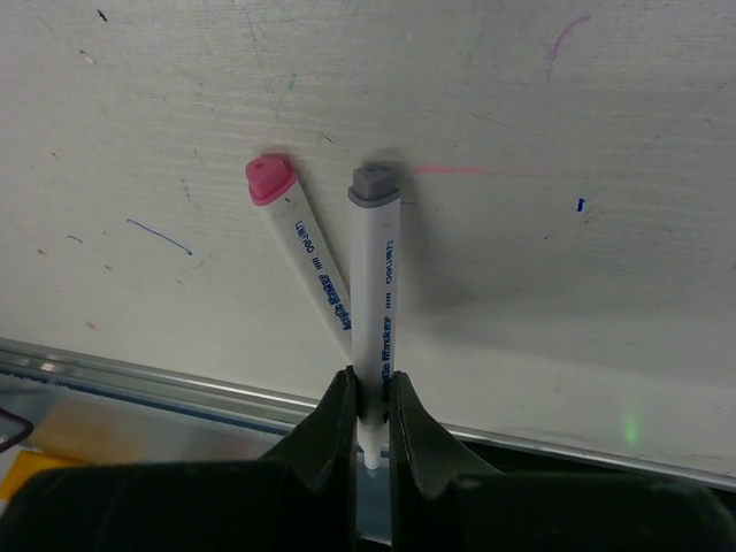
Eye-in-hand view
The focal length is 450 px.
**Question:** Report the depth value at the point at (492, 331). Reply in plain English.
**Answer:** The camera is separated from the point at (492, 331) by 0.161m.

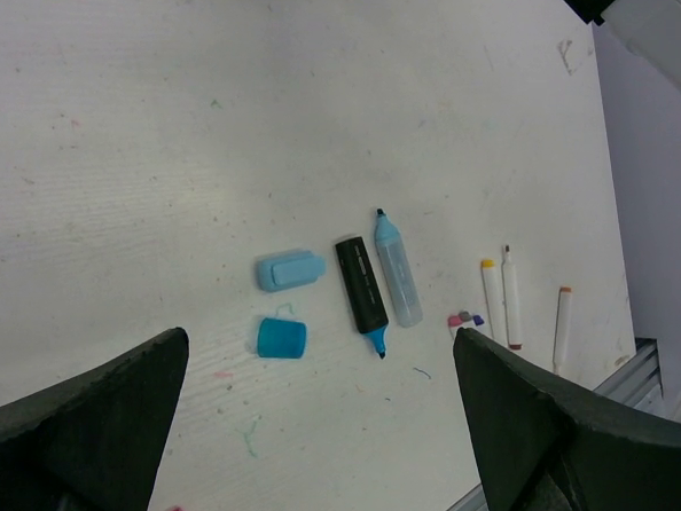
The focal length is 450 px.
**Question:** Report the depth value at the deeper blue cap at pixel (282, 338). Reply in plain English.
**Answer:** The camera is separated from the deeper blue cap at pixel (282, 338) by 0.307m.

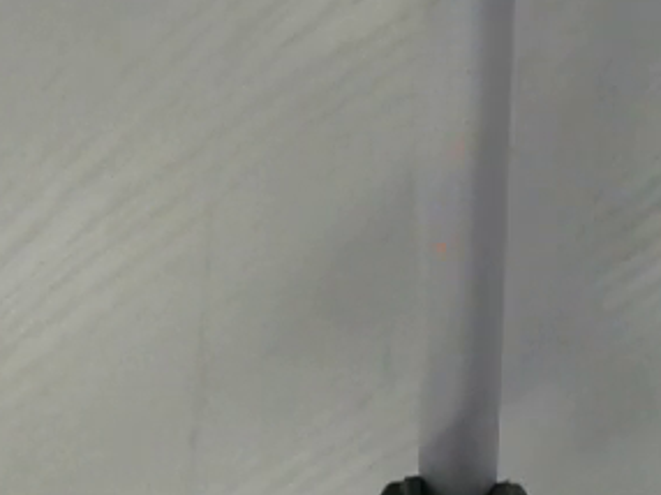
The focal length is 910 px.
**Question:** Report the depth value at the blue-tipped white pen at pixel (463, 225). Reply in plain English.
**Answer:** The camera is separated from the blue-tipped white pen at pixel (463, 225) by 0.127m.

